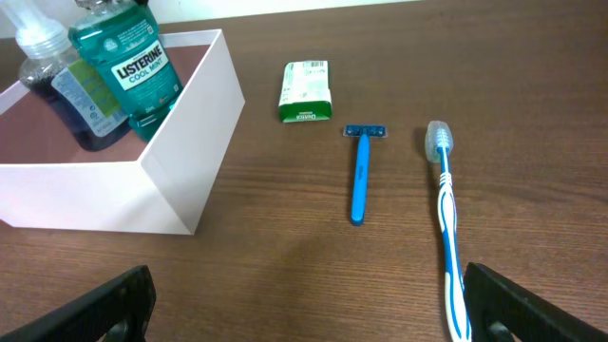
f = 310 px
**Which direction, left or right, must x grow across the image so that the mouthwash bottle near (115, 34) gets a smaller x than the toothbrush near (440, 142)?**
right

**Suppose the toothbrush near (440, 142) is rotated so it points at the mouthwash bottle near (115, 34). Does it then point right or left in the camera's view?**
left

**Would someone who claims the box near (131, 188) lies left of the image centre be mistaken?**
no

**Sliding the camera sideways to get the box near (131, 188) out of the shot quickest, which way should it move, left or right?**
right

